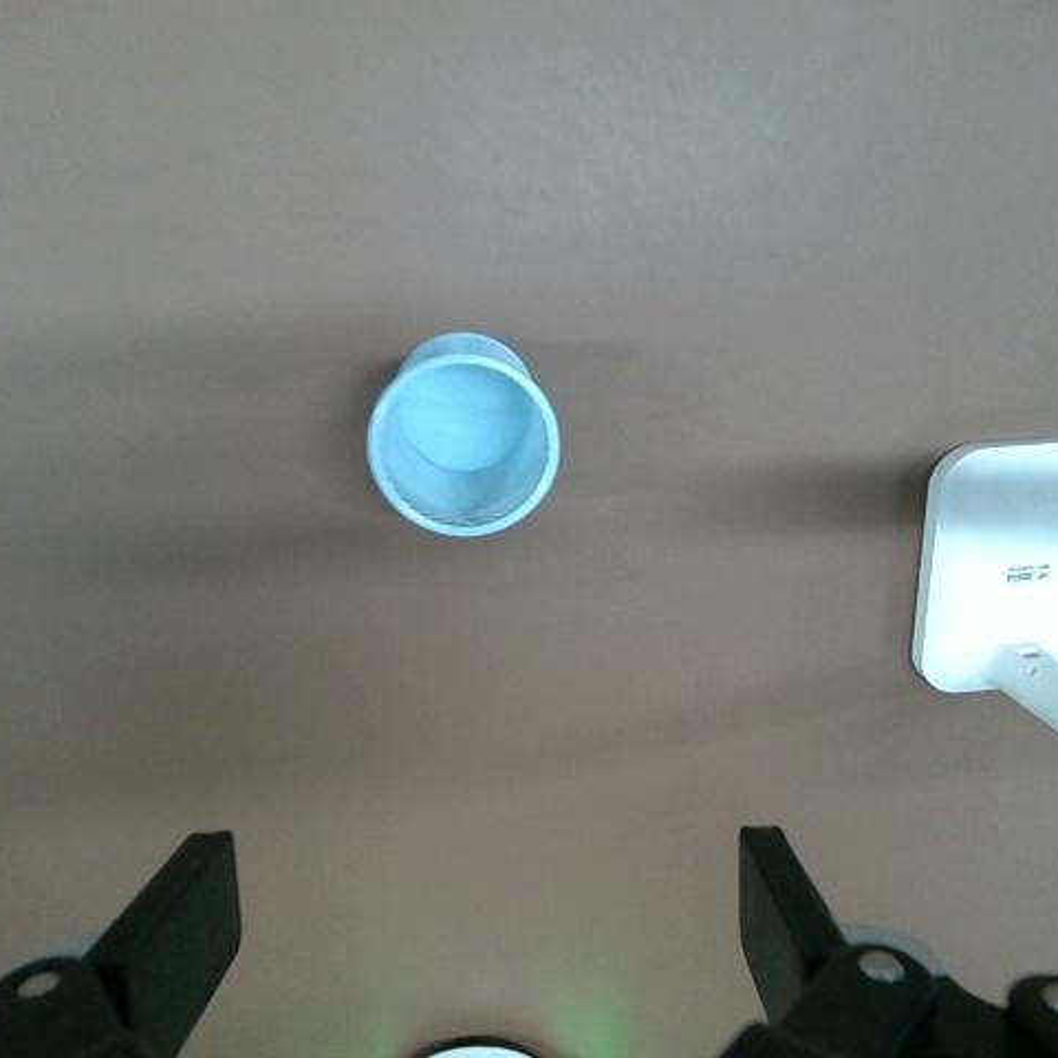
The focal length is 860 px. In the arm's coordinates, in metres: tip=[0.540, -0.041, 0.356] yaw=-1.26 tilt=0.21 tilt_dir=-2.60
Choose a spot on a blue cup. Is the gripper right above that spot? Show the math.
Blue cup: pixel (466, 437)
Spot straight below the gripper: (489, 444)
Offset right in the image ≈ -0.013 m
Offset up in the image ≈ 0.004 m
Image right, in the arm's axes = (cos(yaw), sin(yaw)) = (cos(-1.26), sin(-1.26)) = (0.306, -0.952)
Image up, in the arm's axes = (-sin(yaw), cos(yaw)) = (0.952, 0.306)
Move = offset right * image right + offset up * image up = -0.013 * (0.306, -0.952) + 0.004 * (0.952, 0.306) = (0.000, 0.014) m
New position = tip + move = (0.540, -0.041) + (0.000, 0.014) = (0.540, -0.027) m
Length of the move = sqrt(0.000^2 + 0.014^2) = 0.014 m
Lined up (within 0.02 m)? 0.014 < 0.02, so yes
